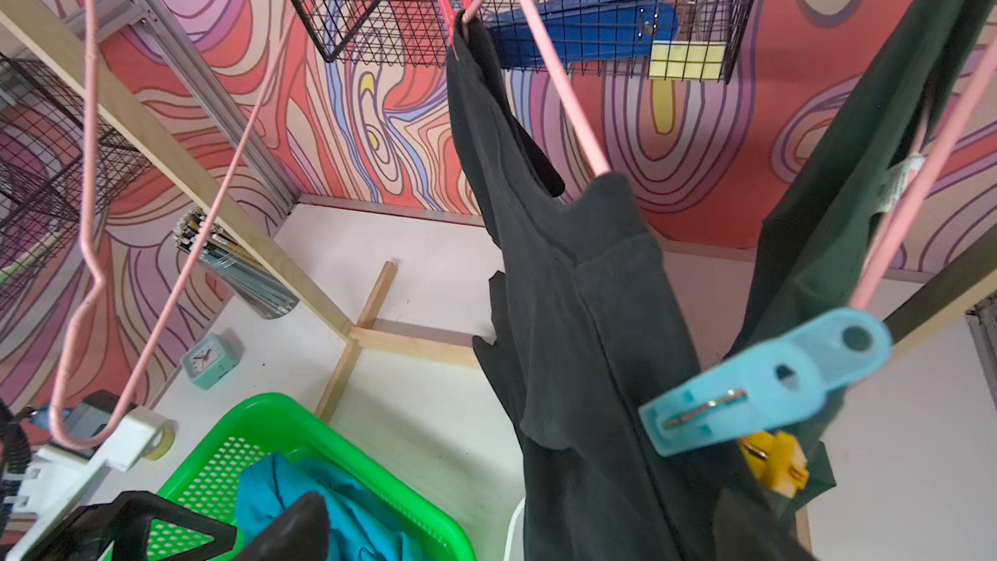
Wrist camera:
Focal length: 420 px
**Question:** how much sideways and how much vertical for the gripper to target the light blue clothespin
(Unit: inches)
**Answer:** 1.7 inches to the right; 1.3 inches up

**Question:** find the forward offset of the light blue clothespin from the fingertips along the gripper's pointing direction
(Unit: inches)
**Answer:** around 0.2 inches

